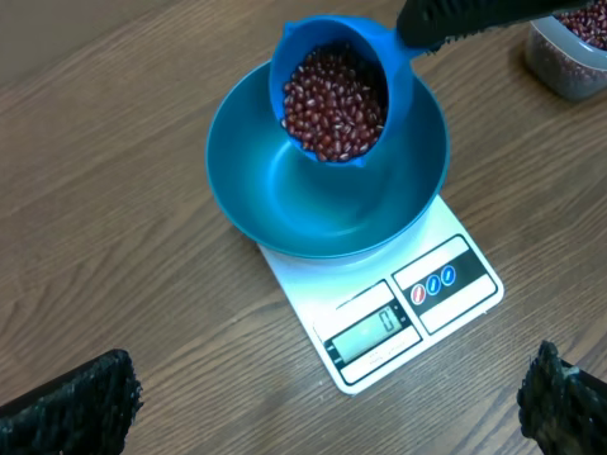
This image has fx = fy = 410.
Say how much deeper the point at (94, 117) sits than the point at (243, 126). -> That's about 12.9 cm.
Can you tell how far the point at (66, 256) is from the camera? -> I'd estimate 39.4 cm.
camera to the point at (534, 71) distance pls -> That's 38.8 cm.
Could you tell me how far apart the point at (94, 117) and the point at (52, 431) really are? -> 44.3 cm
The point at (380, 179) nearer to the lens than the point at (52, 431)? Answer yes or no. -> No.
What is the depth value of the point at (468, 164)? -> About 37.0 cm.
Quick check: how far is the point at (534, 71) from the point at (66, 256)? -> I'd say 48.0 cm.
